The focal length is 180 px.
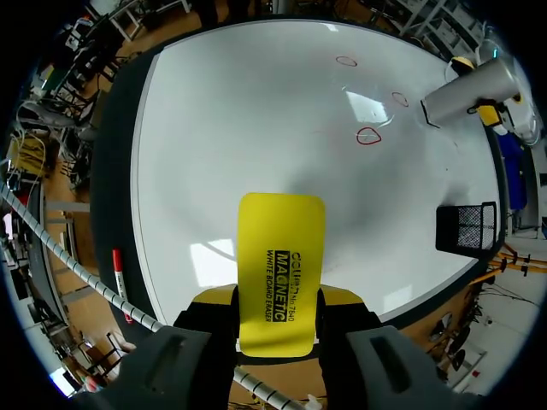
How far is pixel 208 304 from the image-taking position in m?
0.073

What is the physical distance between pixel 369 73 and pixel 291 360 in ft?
1.601

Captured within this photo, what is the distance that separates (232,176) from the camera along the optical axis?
0.675 feet

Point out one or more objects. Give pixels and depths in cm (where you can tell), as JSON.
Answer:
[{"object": "probe", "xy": [466, 90]}, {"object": "eraser", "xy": [279, 272], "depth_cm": 8.9}]

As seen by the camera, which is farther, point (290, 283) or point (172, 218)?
point (172, 218)

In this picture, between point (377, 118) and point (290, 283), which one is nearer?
point (290, 283)

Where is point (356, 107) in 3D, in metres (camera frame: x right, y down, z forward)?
(0.113, -0.146, 0.211)

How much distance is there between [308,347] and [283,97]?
0.874 ft

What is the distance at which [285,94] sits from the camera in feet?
0.690

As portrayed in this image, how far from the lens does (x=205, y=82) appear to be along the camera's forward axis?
0.690ft

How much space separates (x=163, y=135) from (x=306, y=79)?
0.733 ft

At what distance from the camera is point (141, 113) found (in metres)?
0.208

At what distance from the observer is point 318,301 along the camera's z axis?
89 mm

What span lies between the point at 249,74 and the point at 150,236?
10.74 inches

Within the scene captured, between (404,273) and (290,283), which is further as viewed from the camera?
(404,273)

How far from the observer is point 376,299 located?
0.203m

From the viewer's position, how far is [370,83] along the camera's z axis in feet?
0.699

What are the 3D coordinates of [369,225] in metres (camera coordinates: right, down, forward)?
(0.115, 0.021, 0.206)
